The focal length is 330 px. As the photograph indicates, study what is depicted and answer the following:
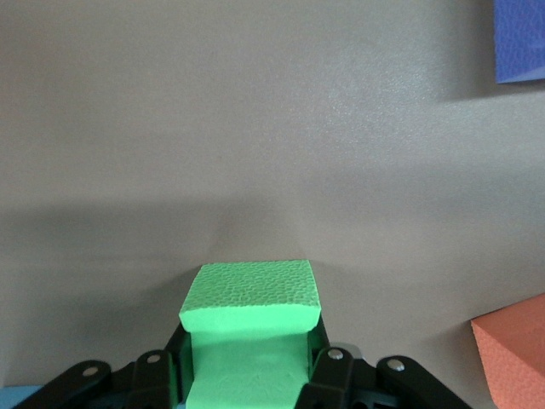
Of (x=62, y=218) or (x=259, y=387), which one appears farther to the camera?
(x=62, y=218)

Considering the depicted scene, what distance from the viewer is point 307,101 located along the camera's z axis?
0.180 metres

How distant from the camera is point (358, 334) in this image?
19.7 cm

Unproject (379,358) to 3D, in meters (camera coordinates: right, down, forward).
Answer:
(0.064, 0.092, 0.199)

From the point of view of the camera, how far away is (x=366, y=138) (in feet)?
0.599

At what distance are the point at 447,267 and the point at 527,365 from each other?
0.189ft

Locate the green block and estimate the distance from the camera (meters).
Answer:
(249, 332), 0.132 meters

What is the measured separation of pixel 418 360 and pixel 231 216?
0.144 m

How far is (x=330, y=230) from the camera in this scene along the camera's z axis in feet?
0.619

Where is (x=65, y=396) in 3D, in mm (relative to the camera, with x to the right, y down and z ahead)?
(-60, 55, 94)

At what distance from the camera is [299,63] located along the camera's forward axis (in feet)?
0.580

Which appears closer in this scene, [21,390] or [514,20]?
[514,20]

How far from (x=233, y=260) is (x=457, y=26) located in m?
0.177

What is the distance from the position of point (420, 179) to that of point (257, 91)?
4.07 inches

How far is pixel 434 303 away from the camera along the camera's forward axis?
0.640ft

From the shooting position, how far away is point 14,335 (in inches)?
7.65

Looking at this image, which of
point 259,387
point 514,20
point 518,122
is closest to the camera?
point 259,387

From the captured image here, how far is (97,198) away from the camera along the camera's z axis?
184 mm
